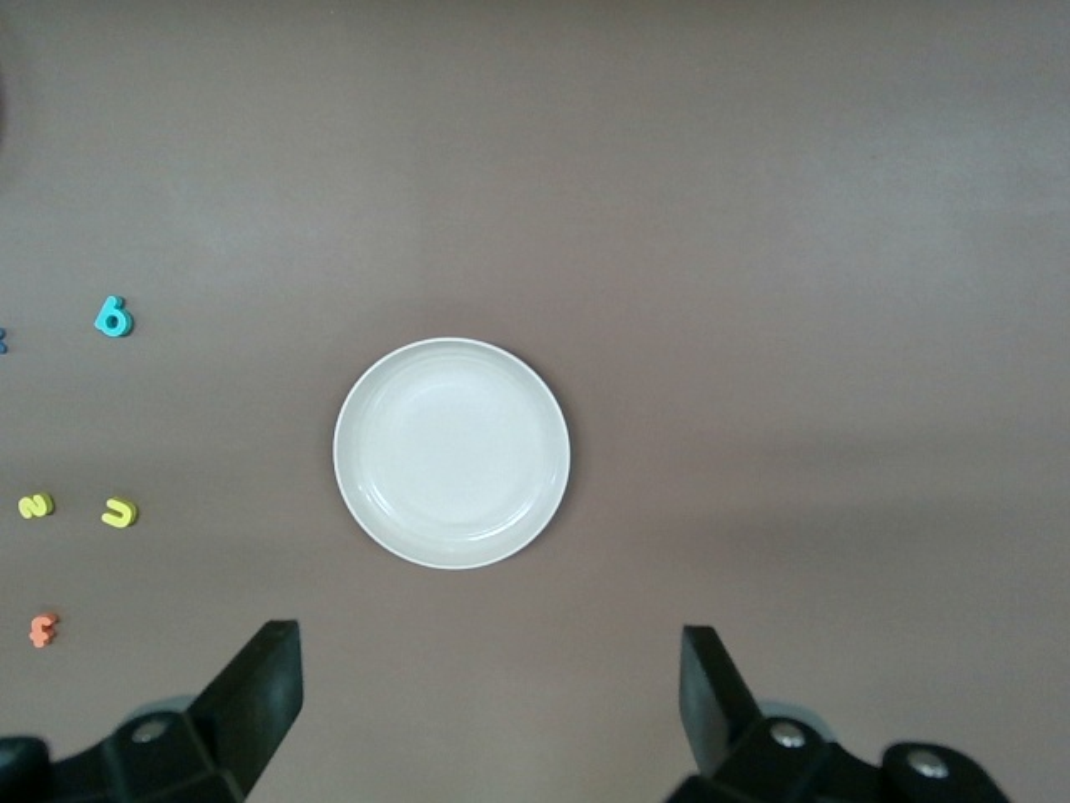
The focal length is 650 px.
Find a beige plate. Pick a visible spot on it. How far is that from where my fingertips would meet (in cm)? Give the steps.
Where the fingertips would meet: pixel (496, 639), depth ≈ 16.4 cm
Beige plate: pixel (452, 454), depth ≈ 56.1 cm
Ahead = object depth − fingertip depth = 56.1 − 16.4 = 39.7 cm
Right of the fingertips ≈ -6.4 cm
Down from the fingertips ≈ -1.6 cm
Total distance = √(ahead² + right² + down²) = √(39.7² + (-6.4)² + (-1.6)²) = 40.2 cm
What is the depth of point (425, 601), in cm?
58.7
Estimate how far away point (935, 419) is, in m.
0.55
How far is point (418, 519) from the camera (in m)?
0.57
